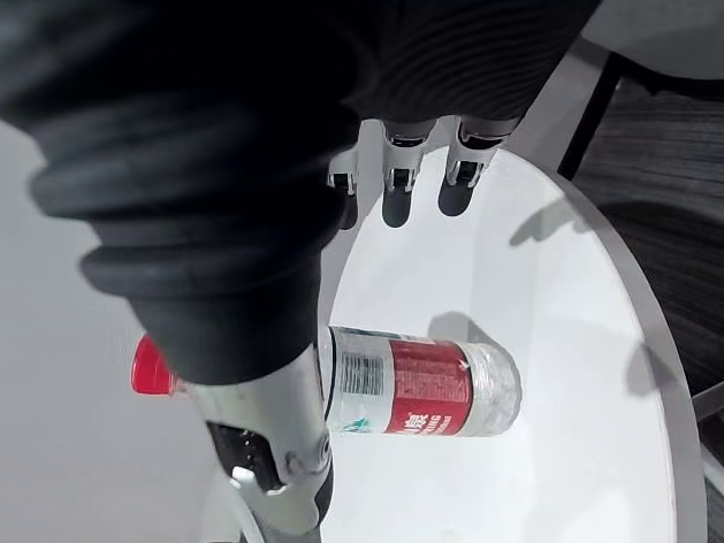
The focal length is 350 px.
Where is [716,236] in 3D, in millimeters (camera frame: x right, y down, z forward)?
(611, -60, 607)

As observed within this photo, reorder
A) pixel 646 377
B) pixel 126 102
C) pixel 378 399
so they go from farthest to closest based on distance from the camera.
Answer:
pixel 378 399
pixel 646 377
pixel 126 102

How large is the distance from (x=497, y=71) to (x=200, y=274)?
6.3 cm

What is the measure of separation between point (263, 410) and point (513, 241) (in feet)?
0.675

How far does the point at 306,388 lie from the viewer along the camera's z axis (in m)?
0.062

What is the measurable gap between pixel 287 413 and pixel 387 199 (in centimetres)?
13.4

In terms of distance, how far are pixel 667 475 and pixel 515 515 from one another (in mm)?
88

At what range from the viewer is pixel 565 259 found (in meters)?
0.186

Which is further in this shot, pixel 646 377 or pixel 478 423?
pixel 478 423

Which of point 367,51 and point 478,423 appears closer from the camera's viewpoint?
point 367,51

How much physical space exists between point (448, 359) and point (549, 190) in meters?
0.113

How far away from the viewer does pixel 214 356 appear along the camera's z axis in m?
0.051

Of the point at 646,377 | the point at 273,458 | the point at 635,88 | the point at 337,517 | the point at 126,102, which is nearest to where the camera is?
the point at 126,102

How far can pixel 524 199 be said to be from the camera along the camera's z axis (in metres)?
0.220

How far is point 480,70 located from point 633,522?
174 millimetres

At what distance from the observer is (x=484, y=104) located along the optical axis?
77mm

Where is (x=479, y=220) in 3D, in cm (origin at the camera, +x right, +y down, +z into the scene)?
(8.6, -3.8, 25.9)

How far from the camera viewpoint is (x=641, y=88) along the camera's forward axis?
0.772 m

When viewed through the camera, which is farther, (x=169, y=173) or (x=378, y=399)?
(x=378, y=399)

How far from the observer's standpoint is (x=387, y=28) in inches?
1.88

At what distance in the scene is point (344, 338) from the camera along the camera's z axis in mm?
189

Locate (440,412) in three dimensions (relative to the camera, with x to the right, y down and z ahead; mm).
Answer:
(43, 78, 191)

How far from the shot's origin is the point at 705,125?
65.5cm
